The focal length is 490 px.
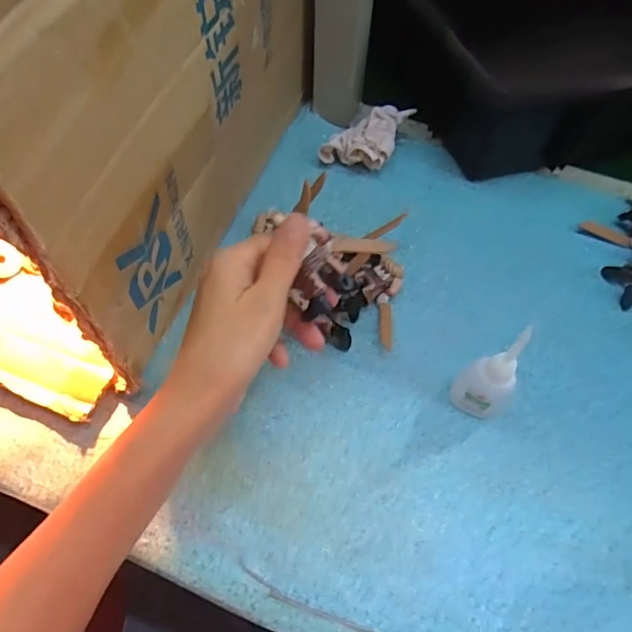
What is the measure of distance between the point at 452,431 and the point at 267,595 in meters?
0.153

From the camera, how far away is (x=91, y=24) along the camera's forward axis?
19.3 centimetres

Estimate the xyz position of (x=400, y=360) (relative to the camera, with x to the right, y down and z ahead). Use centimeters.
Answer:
(6.1, 3.2, 35.4)

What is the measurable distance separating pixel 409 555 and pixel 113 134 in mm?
278

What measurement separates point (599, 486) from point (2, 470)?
0.379 metres

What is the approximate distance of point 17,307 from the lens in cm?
36.8

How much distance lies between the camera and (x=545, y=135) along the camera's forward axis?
1.380 ft

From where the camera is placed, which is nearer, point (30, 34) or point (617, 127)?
point (30, 34)

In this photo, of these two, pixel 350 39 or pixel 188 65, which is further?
pixel 350 39

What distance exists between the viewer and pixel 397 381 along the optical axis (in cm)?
34.7

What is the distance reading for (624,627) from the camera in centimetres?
27.2

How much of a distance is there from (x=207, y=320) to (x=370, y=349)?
6.09 inches

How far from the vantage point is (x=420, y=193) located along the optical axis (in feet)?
1.423

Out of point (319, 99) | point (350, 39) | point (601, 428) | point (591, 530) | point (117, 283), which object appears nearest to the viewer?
point (117, 283)

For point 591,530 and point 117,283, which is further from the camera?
point 591,530

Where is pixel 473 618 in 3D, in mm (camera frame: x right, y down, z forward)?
(89, 170, 277)

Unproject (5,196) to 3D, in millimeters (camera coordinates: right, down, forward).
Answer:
(-106, -41, 168)

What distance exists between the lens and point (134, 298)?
0.292 m

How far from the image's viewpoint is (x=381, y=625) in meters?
0.273

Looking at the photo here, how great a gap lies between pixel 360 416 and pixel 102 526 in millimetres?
170

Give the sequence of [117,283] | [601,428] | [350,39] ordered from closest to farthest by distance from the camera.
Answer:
[117,283] → [601,428] → [350,39]

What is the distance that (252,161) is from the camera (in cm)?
41.5

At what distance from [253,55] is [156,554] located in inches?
12.98
